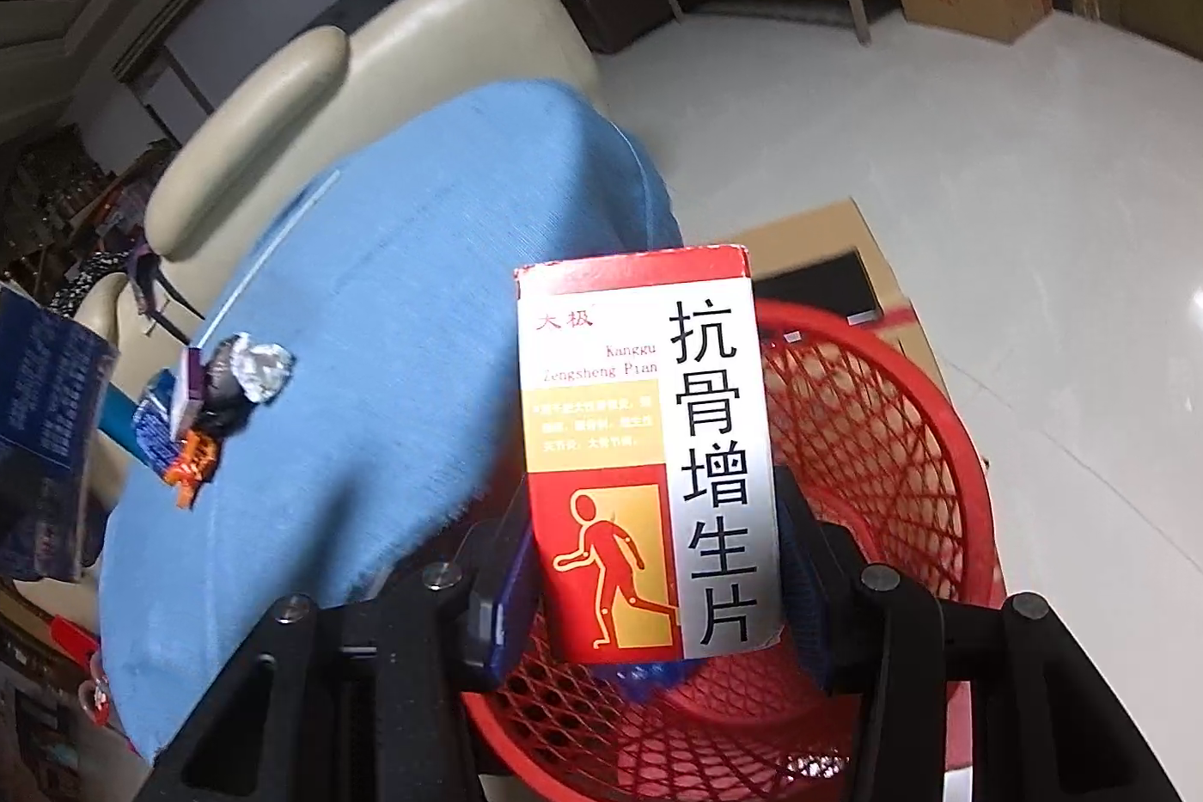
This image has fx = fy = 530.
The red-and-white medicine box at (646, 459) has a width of 46 mm.
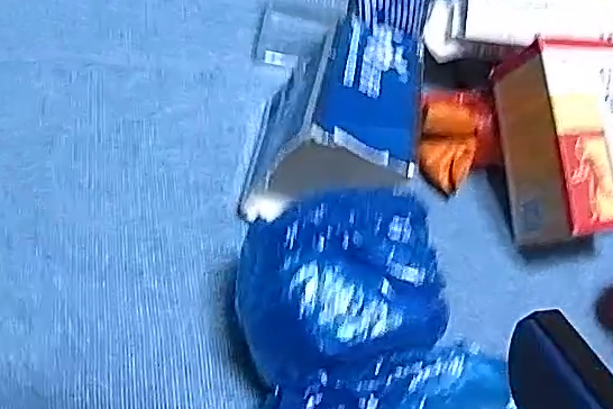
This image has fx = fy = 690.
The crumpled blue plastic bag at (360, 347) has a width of 62 mm.
